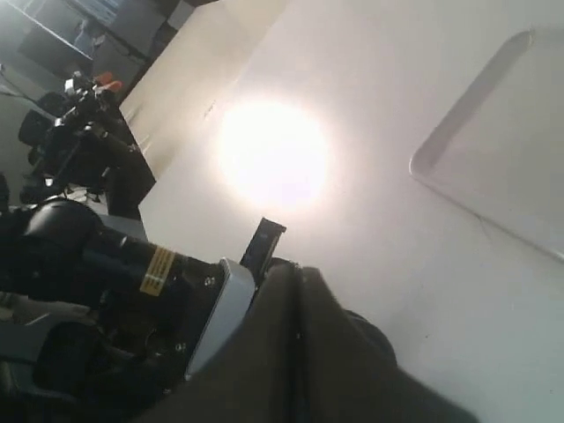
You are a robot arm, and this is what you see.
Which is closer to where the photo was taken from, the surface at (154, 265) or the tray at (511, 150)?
The surface at (154, 265)
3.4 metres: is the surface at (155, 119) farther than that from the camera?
No
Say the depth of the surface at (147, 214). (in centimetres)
95.9 centimetres
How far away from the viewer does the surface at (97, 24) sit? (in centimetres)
308.5 centimetres
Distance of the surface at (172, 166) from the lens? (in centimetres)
103.7 centimetres
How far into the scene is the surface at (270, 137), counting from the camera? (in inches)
30.3 inches
